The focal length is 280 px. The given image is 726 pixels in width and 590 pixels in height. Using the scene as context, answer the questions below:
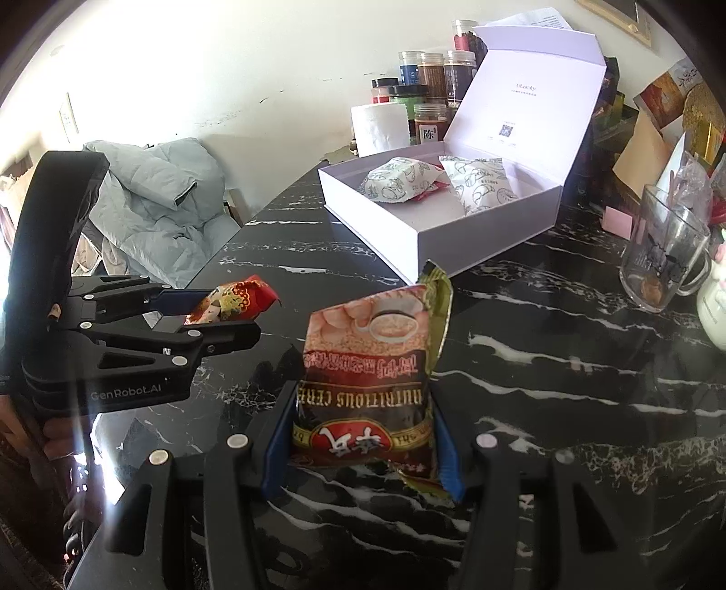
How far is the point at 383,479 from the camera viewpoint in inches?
5.46

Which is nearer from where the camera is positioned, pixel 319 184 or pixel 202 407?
pixel 202 407

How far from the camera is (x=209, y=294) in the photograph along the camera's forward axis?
176 millimetres

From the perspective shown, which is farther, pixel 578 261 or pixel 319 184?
pixel 319 184

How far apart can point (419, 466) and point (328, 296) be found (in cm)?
18.2

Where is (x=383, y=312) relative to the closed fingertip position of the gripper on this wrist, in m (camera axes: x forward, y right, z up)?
(-0.019, 0.008, 0.037)

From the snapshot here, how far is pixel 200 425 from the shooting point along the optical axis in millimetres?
175

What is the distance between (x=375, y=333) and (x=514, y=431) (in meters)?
0.116

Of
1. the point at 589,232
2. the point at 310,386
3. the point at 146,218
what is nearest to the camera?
the point at 310,386

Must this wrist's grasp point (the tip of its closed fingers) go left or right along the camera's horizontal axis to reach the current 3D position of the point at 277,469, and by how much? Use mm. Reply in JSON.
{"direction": "left", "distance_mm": 27}

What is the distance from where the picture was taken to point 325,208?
14.74 inches

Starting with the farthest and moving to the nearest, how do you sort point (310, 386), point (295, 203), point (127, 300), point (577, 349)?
point (295, 203) > point (577, 349) > point (127, 300) > point (310, 386)

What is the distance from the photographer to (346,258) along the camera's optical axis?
283 millimetres

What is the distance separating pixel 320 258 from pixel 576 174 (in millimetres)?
410

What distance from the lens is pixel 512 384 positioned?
164mm

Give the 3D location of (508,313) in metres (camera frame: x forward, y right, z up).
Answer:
(0.204, 0.120, 0.000)

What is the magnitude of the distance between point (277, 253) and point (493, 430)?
28.3cm

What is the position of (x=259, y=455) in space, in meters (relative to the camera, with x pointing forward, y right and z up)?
(0.069, -0.029, -0.041)

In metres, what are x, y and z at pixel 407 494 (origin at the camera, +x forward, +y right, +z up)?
(0.130, 0.026, -0.100)

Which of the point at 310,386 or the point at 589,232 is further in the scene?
the point at 589,232

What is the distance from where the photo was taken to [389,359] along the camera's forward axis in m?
0.100

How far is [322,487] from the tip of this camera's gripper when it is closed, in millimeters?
69

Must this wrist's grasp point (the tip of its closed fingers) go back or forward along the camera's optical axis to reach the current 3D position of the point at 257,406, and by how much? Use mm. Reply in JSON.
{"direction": "forward", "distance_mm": 53}

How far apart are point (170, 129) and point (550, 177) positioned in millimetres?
1167

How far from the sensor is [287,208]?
402mm

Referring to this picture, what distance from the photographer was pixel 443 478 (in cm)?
7.5

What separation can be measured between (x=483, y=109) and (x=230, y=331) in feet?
1.466
